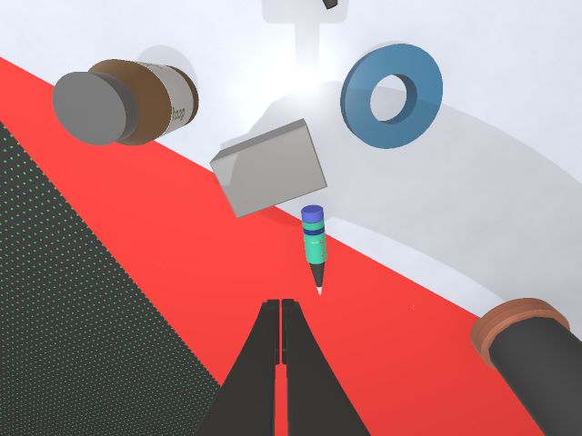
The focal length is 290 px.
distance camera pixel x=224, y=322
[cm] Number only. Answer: 31.1
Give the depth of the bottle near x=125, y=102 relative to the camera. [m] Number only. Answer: 0.126
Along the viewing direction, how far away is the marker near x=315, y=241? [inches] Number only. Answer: 9.7
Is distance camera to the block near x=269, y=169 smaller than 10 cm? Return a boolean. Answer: False
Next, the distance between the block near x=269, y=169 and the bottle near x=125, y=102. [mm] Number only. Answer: 93
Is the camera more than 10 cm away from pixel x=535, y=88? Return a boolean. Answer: True
